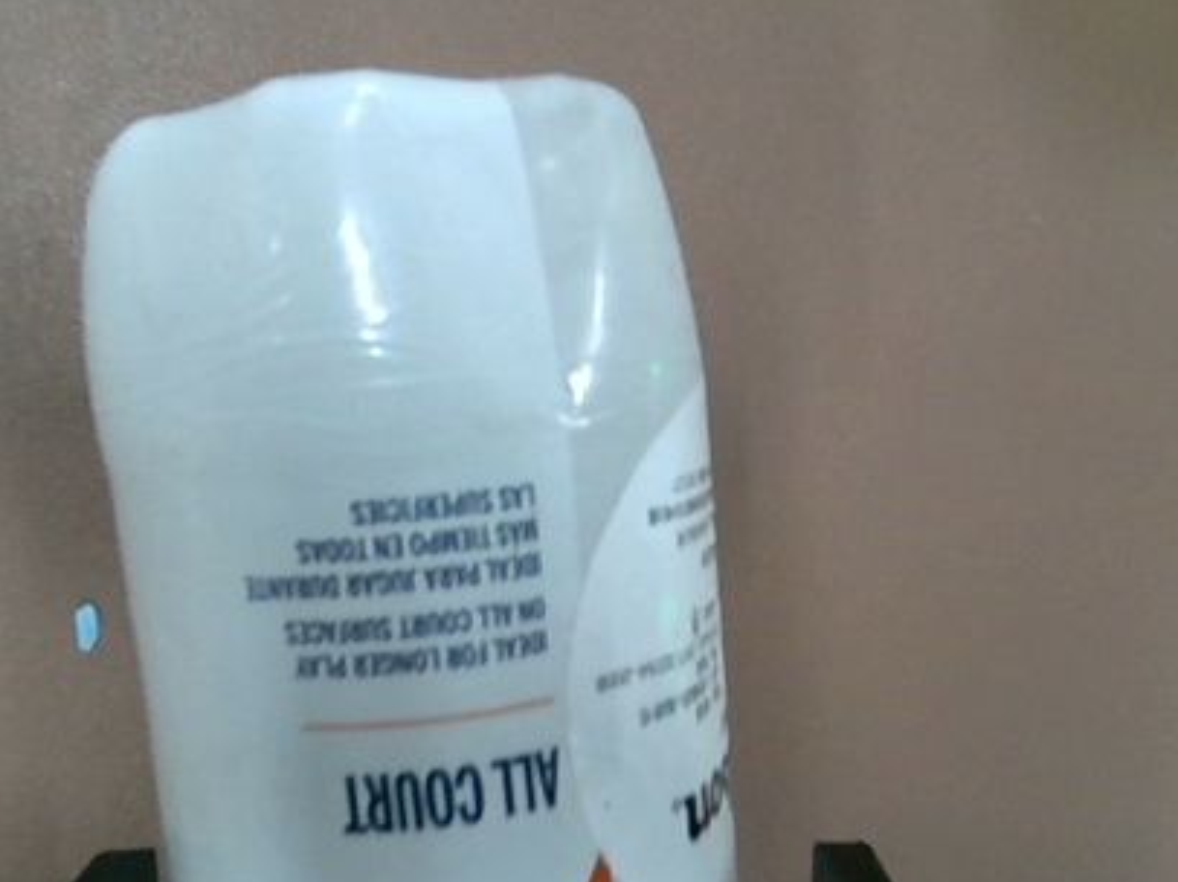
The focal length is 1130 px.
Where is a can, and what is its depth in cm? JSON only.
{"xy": [413, 599], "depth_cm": 11.2}
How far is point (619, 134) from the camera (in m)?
0.127
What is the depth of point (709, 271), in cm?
18.7
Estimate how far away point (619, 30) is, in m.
0.180
